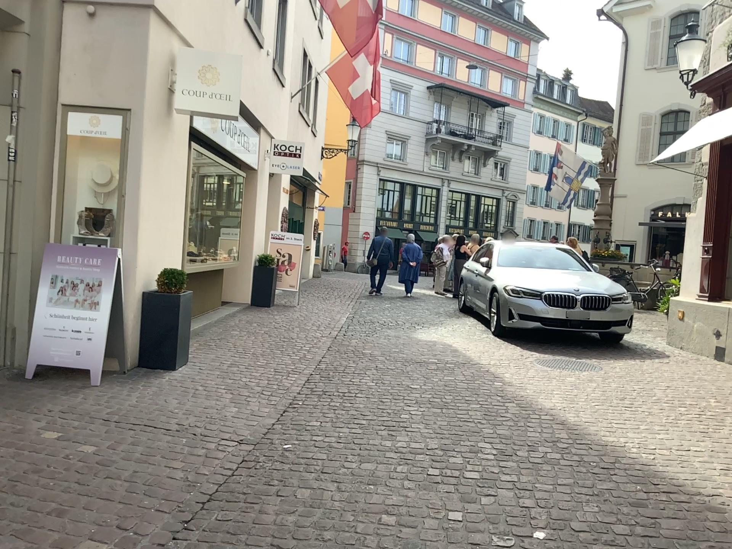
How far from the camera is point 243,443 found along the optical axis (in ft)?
12.9

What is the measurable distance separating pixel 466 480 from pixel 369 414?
1.35m

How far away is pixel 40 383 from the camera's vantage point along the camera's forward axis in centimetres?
489

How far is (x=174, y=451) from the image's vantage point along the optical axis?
3.69m

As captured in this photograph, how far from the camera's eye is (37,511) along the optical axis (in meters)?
2.83

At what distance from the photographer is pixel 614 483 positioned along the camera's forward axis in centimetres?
341

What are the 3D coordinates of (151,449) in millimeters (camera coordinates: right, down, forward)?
(-1268, 1059, 3699)

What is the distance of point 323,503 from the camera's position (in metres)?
3.11

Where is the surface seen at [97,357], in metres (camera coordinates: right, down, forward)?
(-2.11, 0.66, 4.88)

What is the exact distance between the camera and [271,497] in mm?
3158

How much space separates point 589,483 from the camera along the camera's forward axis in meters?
3.41

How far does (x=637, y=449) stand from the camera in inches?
157

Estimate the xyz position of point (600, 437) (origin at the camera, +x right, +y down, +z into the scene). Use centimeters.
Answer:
(166, 113, 421)

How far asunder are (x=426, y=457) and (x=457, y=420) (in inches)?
33.8
